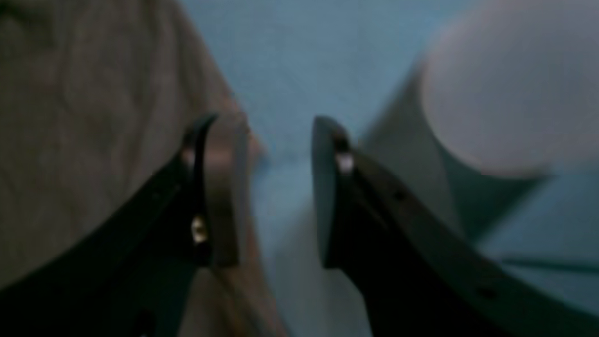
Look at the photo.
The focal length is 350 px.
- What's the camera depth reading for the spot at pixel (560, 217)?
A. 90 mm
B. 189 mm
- B
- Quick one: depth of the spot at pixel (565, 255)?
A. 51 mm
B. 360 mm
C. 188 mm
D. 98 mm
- C
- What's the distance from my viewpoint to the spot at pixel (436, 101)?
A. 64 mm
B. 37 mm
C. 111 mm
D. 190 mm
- D
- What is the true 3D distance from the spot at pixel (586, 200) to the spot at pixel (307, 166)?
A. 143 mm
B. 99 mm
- A
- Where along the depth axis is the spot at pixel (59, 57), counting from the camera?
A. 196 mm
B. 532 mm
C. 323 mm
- A
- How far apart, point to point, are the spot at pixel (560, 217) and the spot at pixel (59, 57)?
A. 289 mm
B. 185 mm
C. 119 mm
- A
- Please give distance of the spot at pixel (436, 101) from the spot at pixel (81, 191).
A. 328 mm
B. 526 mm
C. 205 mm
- C
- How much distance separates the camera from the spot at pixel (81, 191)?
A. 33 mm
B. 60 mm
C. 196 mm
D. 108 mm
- C
